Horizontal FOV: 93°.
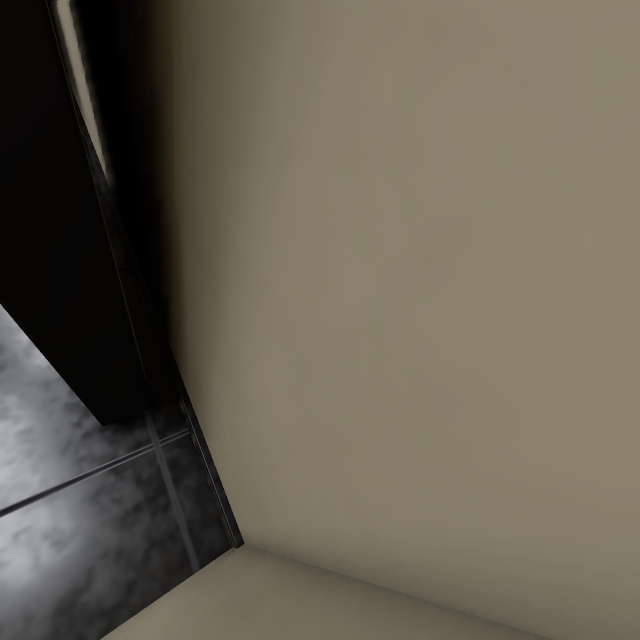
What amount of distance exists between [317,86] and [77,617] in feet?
3.106

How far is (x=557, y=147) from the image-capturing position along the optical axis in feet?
0.237

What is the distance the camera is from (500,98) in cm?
7.9

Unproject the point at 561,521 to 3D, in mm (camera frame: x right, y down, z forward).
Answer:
(76, 64, 95)

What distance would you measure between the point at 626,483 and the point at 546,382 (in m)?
0.030

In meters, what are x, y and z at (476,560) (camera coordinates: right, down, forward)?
(0.067, 0.102, 0.127)

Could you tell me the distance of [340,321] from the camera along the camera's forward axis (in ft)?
0.530

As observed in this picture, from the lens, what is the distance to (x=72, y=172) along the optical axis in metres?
0.267

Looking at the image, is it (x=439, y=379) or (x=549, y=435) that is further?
(x=439, y=379)

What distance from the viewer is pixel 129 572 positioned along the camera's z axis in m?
0.642

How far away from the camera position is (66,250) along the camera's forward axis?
1.064 feet

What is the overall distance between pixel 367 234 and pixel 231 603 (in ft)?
1.426

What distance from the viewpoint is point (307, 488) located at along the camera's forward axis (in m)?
0.266

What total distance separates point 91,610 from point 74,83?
1.618m

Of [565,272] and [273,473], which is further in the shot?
[273,473]

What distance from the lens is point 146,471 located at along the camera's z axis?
0.745 m

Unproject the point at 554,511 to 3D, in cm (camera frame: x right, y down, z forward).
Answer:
(7.5, 6.1, 9.5)

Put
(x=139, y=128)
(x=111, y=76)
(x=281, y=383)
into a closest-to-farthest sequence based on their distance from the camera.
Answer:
(x=281, y=383)
(x=139, y=128)
(x=111, y=76)

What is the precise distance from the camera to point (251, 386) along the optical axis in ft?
1.054

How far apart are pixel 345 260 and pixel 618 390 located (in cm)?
10.5

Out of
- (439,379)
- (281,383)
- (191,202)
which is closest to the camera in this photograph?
(439,379)

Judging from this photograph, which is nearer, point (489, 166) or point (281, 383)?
point (489, 166)

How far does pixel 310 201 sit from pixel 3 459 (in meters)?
0.943
